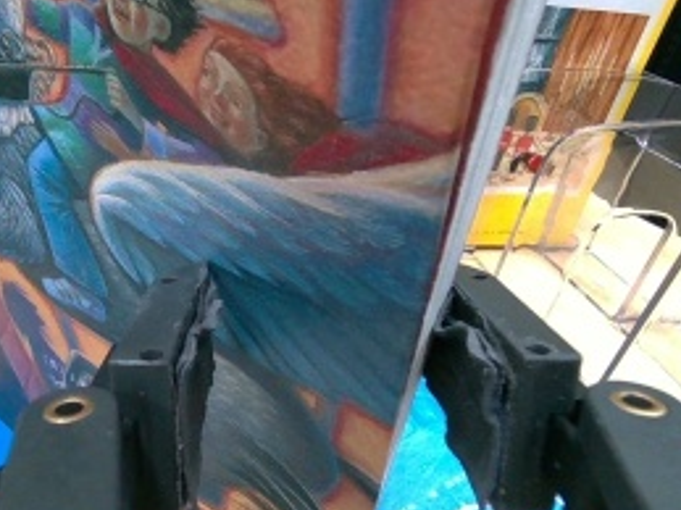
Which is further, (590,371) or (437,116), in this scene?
(590,371)

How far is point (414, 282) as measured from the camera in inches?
2.97

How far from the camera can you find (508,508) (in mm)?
77

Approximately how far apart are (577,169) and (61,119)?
0.804 ft

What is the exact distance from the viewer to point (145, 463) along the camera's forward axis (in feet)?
0.22

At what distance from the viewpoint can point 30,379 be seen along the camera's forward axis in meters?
0.17

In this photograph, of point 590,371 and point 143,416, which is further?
point 590,371

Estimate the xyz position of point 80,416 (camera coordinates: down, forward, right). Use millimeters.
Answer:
(18, 59, -28)

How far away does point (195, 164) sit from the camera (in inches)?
3.59

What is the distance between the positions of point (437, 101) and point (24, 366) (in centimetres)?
15.3

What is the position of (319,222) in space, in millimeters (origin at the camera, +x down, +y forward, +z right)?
(-4, 79, -3)

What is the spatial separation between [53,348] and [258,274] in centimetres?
10.0

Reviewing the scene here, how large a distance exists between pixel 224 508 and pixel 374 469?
6.3 centimetres

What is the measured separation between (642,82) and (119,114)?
13.57 inches

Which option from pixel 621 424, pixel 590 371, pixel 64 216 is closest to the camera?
pixel 621 424

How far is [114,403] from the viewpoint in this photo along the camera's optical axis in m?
0.06

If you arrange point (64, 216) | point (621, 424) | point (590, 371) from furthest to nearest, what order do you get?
point (590, 371) > point (64, 216) > point (621, 424)

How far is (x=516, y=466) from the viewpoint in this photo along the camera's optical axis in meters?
0.07

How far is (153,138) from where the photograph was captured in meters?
0.10

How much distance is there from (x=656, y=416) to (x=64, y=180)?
0.10 metres

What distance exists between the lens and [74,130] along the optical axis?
0.10 metres

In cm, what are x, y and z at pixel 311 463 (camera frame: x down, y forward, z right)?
(3.6, 9.9, -0.5)
